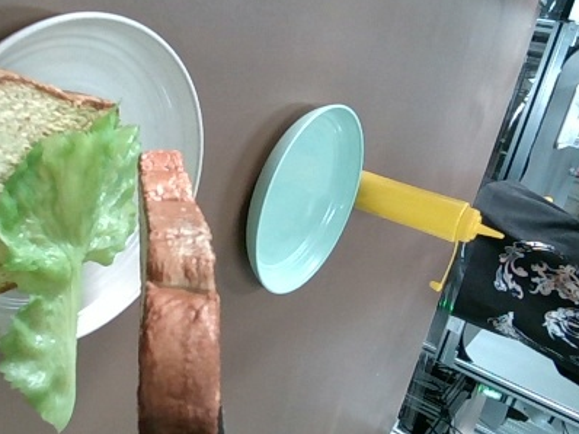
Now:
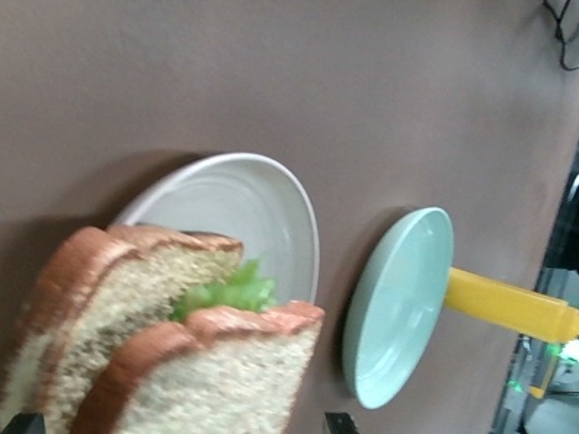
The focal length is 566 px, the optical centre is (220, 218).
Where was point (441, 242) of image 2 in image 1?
[352, 142]
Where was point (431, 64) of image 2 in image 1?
out of view
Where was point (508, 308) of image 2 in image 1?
[415, 208]
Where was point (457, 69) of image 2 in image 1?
out of view
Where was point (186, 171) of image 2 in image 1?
[45, 22]
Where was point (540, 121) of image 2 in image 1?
[475, 40]
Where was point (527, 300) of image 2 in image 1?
[435, 202]
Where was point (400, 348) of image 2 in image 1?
[313, 243]
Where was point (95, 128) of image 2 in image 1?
out of view
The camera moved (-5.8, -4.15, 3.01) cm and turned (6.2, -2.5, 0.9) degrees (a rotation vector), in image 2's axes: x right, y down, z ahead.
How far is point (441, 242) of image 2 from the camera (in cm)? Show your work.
Match in image 1: (352, 142)
Lens distortion: small
With the camera's turn undone = (352, 142) rotated by (-6.2, 2.5, -0.9) degrees = (376, 201)
Parallax in x = 376 - 441 = -65 px
Pixels from centre = 376 - 220 = 156 px
Depth = (focal length * move right - pixels from centre * move ahead) / parallax = (566 * (-5.8) - 156 * 3.01) / (-65) = (-3282.8 - 469.56) / (-65) = -3752.36 / (-65) = 57.7 cm
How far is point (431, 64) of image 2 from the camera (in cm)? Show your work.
Match in image 1: out of view, so can't triangulate
Depth ~ 48.8 cm
